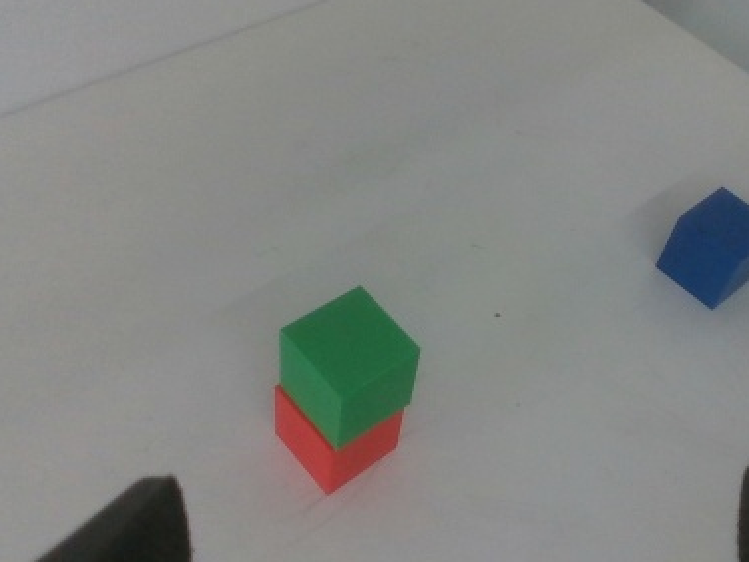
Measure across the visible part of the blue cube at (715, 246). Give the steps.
Physical span ~ 6.9 cm
Endpoints: (685, 290), (746, 204)
Span in pixels = sqrt((746 - 685)**2 + (290 - 204)**2) = 105 px
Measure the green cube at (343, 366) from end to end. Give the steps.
Physical span ~ 6.7 cm
Endpoints: (293, 400), (402, 329)
Span in pixels = sqrt((402 - 293)**2 + (400 - 329)**2) = 130 px
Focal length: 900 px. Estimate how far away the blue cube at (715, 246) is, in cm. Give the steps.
Distance = focal length * physical span / span in pixels = 900 * 6.9 / 105 = 59.1 cm
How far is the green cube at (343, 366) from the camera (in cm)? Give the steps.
Distance = focal length * physical span / span in pixels = 900 * 6.7 / 130 = 46.4 cm
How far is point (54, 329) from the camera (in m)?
0.555
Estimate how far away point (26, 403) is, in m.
0.521
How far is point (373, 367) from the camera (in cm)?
43.6
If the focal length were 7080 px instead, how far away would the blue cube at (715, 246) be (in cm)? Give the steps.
Distance = focal length * physical span / span in pixels = 7080 * 6.9 / 105 = 465.3 cm
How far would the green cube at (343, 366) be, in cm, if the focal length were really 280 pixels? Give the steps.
Distance = focal length * physical span / span in pixels = 280 * 6.7 / 130 = 14.4 cm
